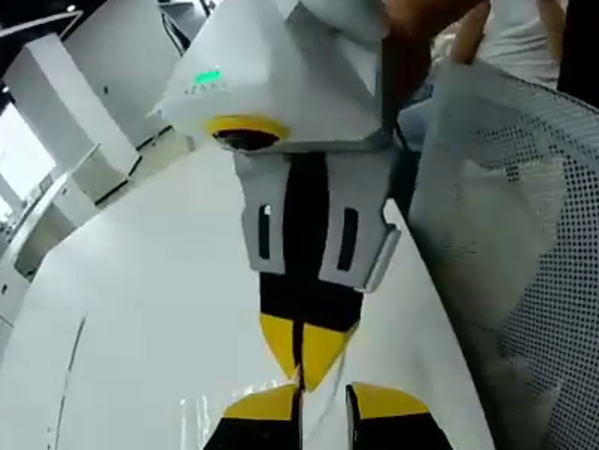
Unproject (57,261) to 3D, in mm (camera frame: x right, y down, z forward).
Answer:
(-825, 111, 831)

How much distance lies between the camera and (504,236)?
19.2cm

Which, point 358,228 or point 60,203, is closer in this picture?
point 358,228

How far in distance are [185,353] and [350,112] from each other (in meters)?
0.334

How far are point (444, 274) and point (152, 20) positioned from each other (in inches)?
200.01

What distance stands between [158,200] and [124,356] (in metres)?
0.402

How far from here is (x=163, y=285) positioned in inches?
17.32

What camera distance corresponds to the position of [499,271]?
198 millimetres

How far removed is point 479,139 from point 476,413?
0.204m

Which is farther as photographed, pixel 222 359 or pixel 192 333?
pixel 192 333

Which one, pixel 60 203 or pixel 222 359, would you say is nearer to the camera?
pixel 222 359

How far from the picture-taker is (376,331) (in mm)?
254

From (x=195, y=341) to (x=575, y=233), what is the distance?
371mm

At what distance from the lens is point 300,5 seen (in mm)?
75

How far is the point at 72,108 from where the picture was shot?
3.131 metres

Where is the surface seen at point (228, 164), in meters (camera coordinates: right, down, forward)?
(-0.145, -0.124, 0.628)

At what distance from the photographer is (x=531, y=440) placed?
13.3cm

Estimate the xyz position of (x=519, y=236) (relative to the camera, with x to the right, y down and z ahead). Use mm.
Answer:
(150, 6, 177)

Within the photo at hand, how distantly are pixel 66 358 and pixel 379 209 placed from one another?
24.53 inches

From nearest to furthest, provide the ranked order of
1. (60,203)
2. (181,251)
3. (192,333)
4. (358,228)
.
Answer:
(358,228), (192,333), (181,251), (60,203)

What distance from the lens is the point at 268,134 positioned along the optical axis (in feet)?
0.309

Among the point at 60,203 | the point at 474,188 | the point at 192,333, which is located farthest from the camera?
the point at 60,203

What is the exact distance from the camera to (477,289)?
222 millimetres
